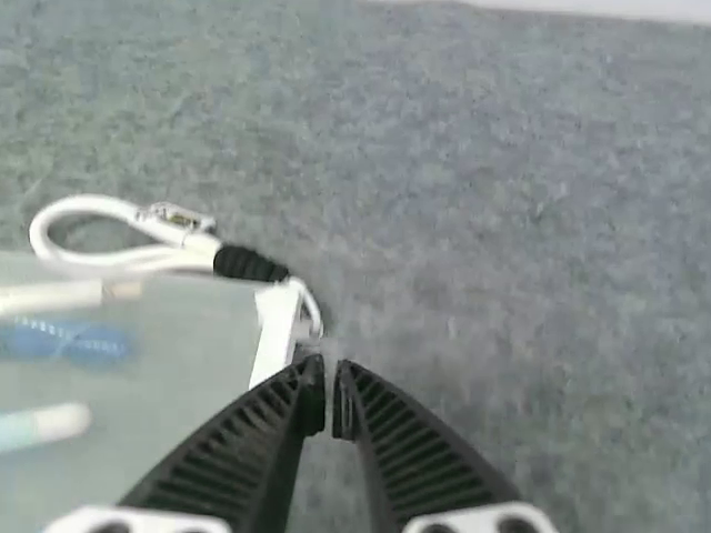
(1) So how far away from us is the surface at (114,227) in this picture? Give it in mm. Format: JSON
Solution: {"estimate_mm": 224}
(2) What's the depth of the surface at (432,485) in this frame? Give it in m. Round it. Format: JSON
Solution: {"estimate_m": 0.08}
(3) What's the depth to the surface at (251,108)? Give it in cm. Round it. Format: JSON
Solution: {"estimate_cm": 27}
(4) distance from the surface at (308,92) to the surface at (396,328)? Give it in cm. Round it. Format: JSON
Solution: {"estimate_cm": 15}
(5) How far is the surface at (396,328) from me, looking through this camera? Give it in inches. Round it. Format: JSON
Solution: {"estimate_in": 8}
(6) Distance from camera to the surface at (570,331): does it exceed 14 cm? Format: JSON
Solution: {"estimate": true}
